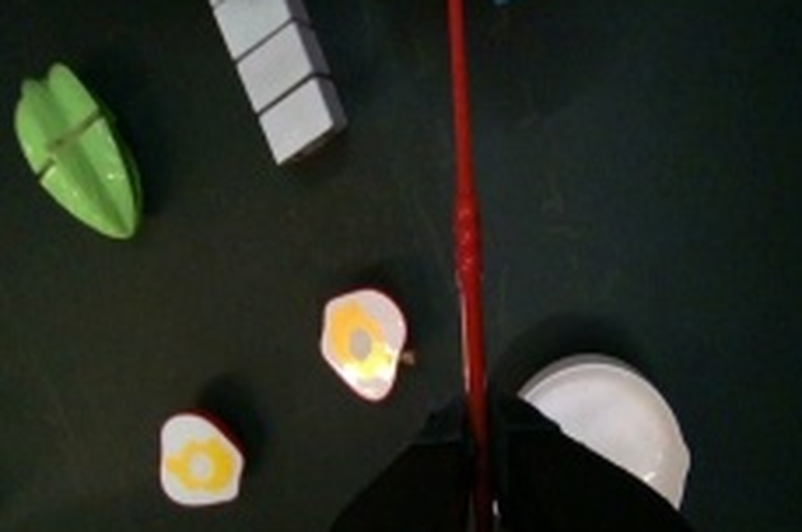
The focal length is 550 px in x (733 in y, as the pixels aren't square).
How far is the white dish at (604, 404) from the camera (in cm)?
32.3
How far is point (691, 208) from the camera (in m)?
0.326
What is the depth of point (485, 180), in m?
0.331
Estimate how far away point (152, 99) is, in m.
0.332
